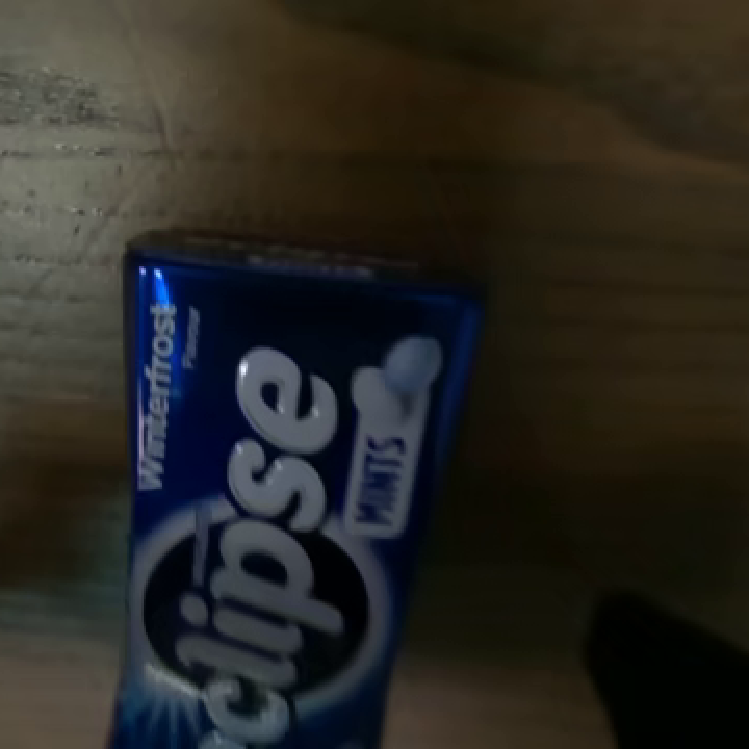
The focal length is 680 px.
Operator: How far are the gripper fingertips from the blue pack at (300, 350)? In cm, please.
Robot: Around 4.6 cm.
